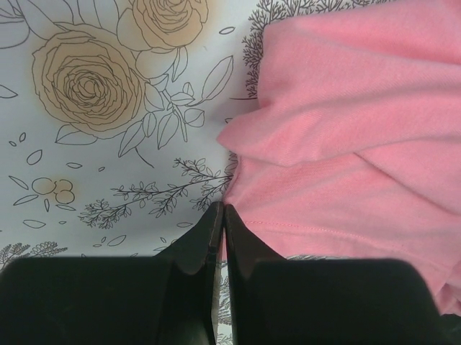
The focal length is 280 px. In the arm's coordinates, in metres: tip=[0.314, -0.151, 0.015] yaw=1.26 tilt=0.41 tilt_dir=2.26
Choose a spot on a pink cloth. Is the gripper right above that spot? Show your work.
Pink cloth: at (348, 151)
Going straight down, the gripper lands at: (221, 208)
Error right in the image: about 0.054 m
Error up in the image: about 0.036 m
Image right, in the arm's axes = (cos(yaw), sin(yaw)) = (cos(1.26), sin(1.26)) = (0.306, 0.952)
Image up, in the arm's axes = (-sin(yaw), cos(yaw)) = (-0.952, 0.306)
Move = error right * image right + error up * image up = 0.054 * (0.306, 0.952) + 0.036 * (-0.952, 0.306) = (-0.018, 0.062) m
Target = tip + move = (0.314, -0.151) + (-0.018, 0.062) = (0.296, -0.089) m
Distance to move = sqrt((-0.018)^2 + 0.062^2) = 0.065 m
Lined up (within 0.02 m)? 0.065 >= 0.02, so no
